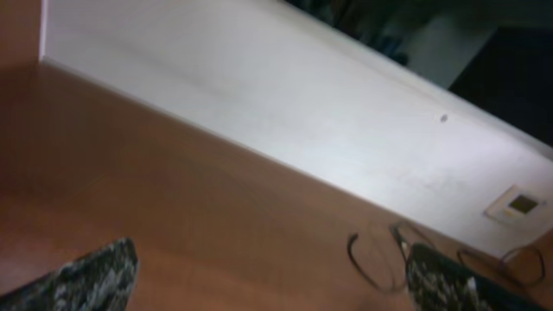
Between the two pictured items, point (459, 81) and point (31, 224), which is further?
point (459, 81)

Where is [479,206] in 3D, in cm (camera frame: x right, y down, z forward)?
(65.6, 16.5, 89.9)

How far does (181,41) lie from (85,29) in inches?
9.35

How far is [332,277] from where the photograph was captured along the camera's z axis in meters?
0.574

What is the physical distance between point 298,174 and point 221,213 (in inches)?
12.99

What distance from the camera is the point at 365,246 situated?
27.91 inches

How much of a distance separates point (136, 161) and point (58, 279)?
58.0cm

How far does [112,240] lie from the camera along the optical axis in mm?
431

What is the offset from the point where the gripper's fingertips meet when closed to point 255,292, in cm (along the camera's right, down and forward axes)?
(-3.6, 19.6, 37.5)

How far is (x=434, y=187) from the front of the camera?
87.0 centimetres

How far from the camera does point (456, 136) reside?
0.782 m

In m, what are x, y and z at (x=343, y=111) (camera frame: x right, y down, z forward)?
(0.179, -0.122, 0.761)

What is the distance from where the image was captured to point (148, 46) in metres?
0.701

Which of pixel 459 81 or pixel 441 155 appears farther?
pixel 459 81

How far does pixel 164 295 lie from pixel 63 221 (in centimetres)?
19.1

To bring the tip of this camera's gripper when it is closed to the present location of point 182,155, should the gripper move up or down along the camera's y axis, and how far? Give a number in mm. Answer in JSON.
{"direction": "up", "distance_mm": 34}

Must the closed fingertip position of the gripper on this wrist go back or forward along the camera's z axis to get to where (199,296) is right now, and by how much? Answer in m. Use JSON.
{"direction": "forward", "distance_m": 0.327}

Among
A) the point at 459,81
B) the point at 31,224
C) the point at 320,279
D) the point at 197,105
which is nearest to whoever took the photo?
the point at 31,224

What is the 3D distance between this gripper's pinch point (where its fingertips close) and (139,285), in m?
0.390

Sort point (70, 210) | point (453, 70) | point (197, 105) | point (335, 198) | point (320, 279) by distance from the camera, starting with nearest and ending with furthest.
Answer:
point (70, 210)
point (320, 279)
point (197, 105)
point (335, 198)
point (453, 70)

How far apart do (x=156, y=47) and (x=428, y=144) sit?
779 mm

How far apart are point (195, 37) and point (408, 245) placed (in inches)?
31.63

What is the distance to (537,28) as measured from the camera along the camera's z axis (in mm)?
1280

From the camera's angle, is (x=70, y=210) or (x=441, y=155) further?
(x=441, y=155)

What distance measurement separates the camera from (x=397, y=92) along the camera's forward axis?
0.729m

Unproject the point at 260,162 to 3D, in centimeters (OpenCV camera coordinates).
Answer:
(-4.8, 1.9, 80.3)

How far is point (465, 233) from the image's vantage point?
0.959 m
